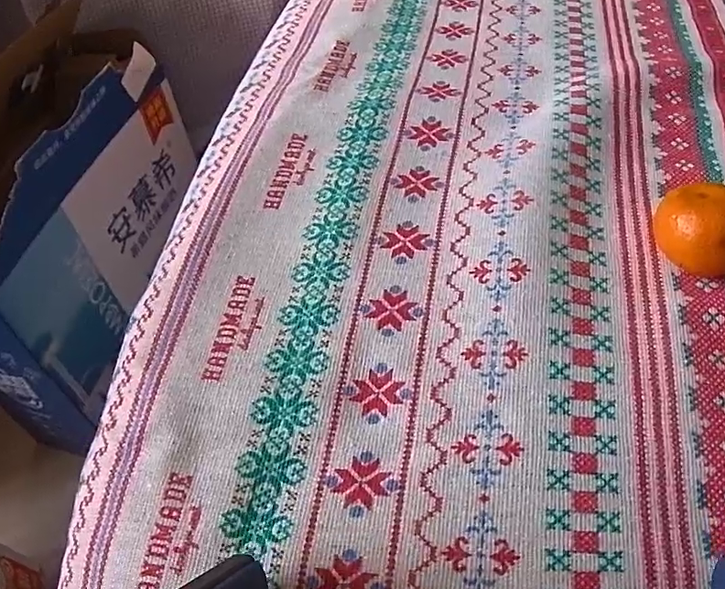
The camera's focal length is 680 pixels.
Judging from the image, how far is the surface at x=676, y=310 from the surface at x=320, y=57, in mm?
197 mm
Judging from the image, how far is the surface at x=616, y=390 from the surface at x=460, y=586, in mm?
71 mm
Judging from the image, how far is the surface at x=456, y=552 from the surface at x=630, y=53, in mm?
241 mm
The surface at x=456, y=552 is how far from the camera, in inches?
6.1 in
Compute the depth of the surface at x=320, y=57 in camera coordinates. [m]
0.304 m
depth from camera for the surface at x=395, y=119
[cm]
26.6 cm
